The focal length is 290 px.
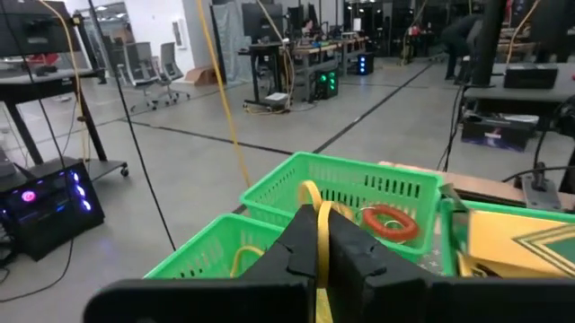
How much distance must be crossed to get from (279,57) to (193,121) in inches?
61.96

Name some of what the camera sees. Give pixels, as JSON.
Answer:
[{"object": "yellow rubber band", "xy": [323, 237]}]

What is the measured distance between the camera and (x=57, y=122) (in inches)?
136.43

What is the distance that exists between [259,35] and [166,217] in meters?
3.07

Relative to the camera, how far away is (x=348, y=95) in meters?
4.84

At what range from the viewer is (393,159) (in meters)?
2.69

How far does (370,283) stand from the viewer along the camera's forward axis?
2.21 inches

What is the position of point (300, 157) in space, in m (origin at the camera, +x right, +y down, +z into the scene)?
(0.012, -0.008, 0.321)

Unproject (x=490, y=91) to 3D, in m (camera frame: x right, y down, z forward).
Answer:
(0.576, -0.208, 0.825)

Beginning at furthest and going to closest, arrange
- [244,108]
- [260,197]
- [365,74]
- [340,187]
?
[365,74] > [244,108] > [340,187] > [260,197]

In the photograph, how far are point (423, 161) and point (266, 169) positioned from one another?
142.4 cm

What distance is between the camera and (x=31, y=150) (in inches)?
88.24

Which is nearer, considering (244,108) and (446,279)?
(446,279)

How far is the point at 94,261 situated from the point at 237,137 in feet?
6.53

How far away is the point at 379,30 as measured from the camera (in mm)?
6020

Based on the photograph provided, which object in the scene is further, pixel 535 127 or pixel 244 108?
pixel 244 108

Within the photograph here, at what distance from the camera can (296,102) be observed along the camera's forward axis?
4.62m

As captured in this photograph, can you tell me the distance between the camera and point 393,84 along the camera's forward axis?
5.24 metres
